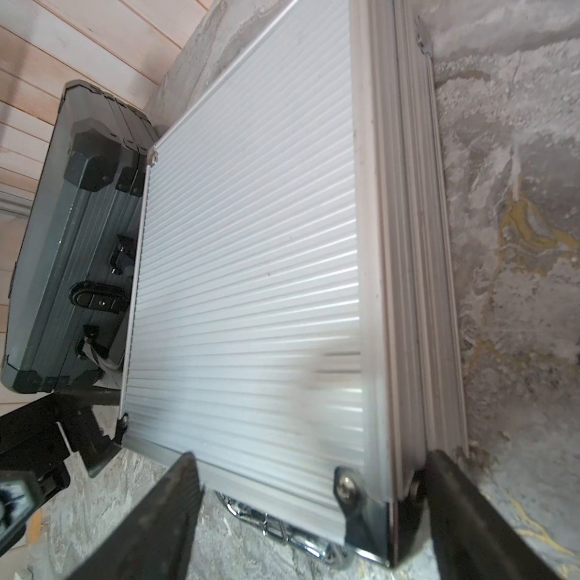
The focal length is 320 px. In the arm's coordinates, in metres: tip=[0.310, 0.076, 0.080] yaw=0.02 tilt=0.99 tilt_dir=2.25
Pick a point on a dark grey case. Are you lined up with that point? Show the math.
Dark grey case: at (73, 270)
Going straight down, the gripper lands at: (332, 467)
Error right in the image ≈ -0.338 m
Error up in the image ≈ 0.127 m
Image right, in the arm's axes = (cos(yaw), sin(yaw)) = (cos(0.02), sin(0.02)) = (1.000, 0.020)
Image up, in the arm's axes = (-sin(yaw), cos(yaw)) = (-0.020, 1.000)
Move = error right × image right + error up × image up = -0.338 × (1.000, 0.020) + 0.127 × (-0.020, 1.000) = (-0.341, 0.120) m
Target = tip + move = (0.310, 0.076) + (-0.341, 0.120) = (-0.031, 0.196) m
Distance to move = √((-0.341)² + 0.120²) = 0.361 m
Lined up (within 0.02 m)? 0.361 ≥ 0.02, so no
